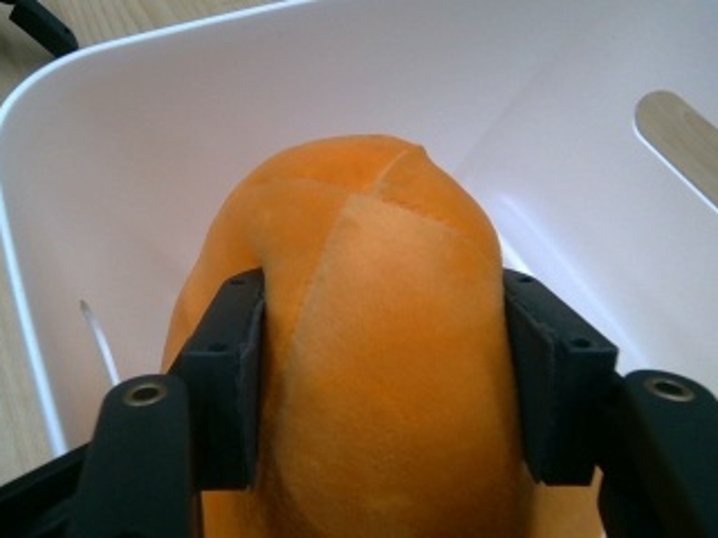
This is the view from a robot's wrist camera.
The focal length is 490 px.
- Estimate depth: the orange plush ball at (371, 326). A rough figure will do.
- Approx. 8 cm
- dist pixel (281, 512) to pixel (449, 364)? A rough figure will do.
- Approx. 4 cm
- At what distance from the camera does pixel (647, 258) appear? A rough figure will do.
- Approx. 25 cm
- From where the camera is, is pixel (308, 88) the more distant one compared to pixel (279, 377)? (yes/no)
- Yes
